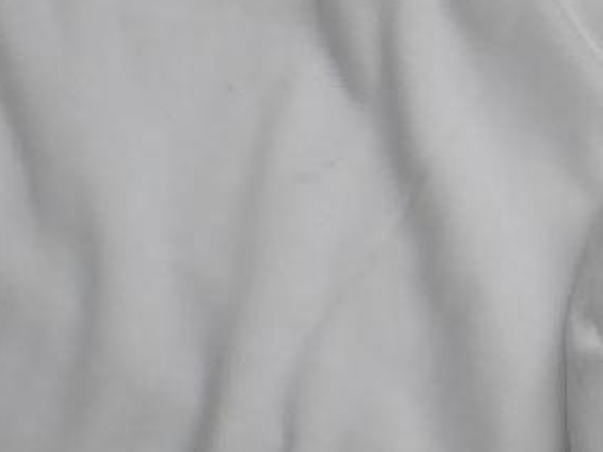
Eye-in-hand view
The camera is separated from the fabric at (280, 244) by 33.7 cm.
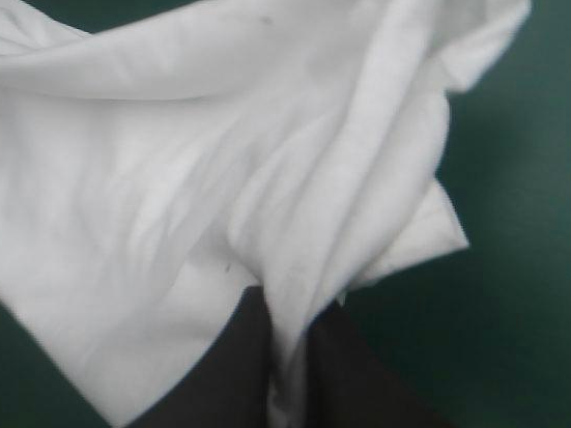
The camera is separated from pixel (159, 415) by 7.1 cm.
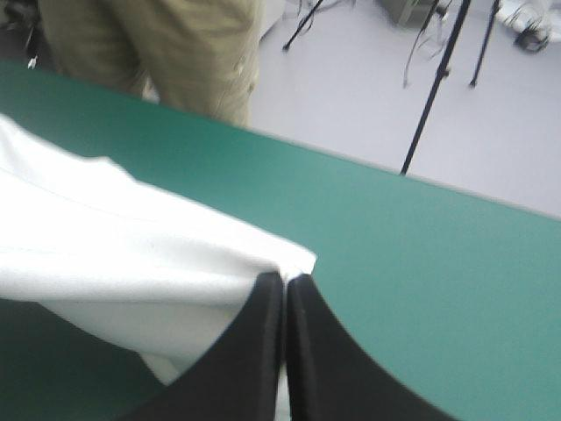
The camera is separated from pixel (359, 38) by 219.4 cm.
